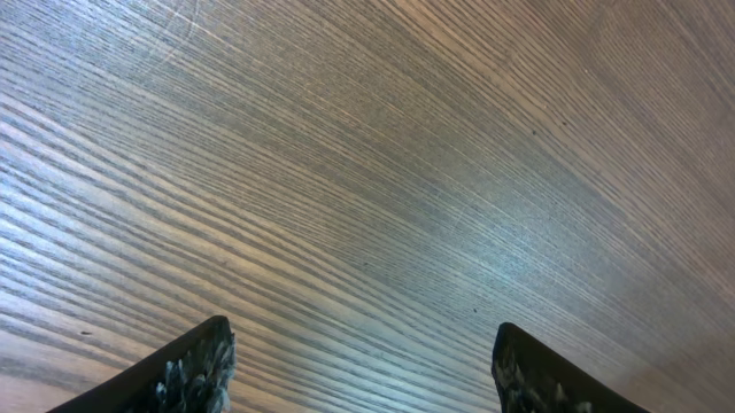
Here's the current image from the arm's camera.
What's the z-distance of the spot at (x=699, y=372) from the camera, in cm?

34.6 centimeters.

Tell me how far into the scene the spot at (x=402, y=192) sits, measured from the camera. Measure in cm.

20.8 centimeters.

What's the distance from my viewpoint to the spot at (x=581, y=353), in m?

0.291 meters.

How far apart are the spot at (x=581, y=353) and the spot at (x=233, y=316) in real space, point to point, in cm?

26.3 centimeters.

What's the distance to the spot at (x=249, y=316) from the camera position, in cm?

20.4 centimeters.

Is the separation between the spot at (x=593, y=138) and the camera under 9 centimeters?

Nope.

